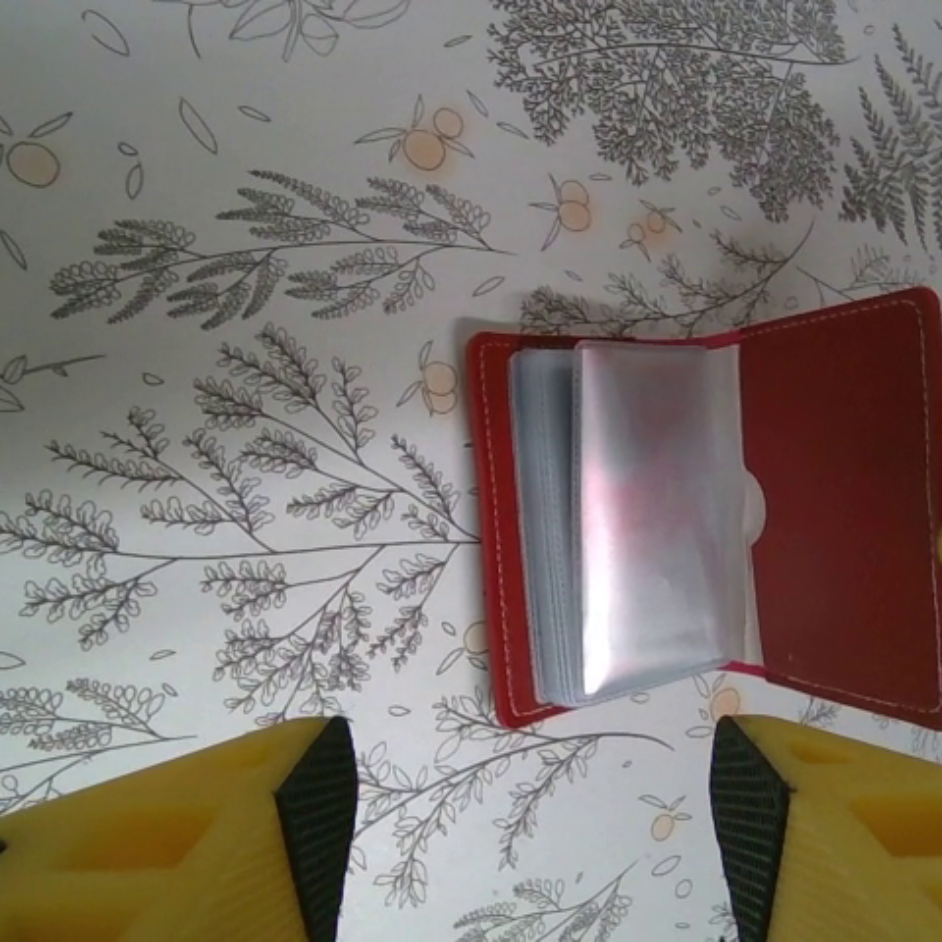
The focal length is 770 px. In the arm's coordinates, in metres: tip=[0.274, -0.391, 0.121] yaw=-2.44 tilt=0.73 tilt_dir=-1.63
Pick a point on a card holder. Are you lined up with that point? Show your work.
Card holder: pixel (846, 511)
Where the gripper would land if it went straight down: (307, 639)
Error right in the image ≈ 0.123 m
Error up in the image ≈ 0.027 m
Image right, in the arm's axes = (cos(yaw), sin(yaw)) = (cos(-2.44), sin(-2.44)) = (-0.764, -0.645)
Image up, in the arm's axes = (-sin(yaw), cos(yaw)) = (0.645, -0.764)
Move = error right × image right + error up × image up = 0.123 × (-0.764, -0.645) + 0.027 × (0.645, -0.764) = (-0.077, -0.100) m
New position = tip + move = (0.274, -0.391) + (-0.077, -0.100) = (0.197, -0.491) m
Distance to move = √((-0.077)² + (-0.100)²) = 0.126 m
Lined up (within 0.02 m)? 0.126 ≥ 0.02, so no
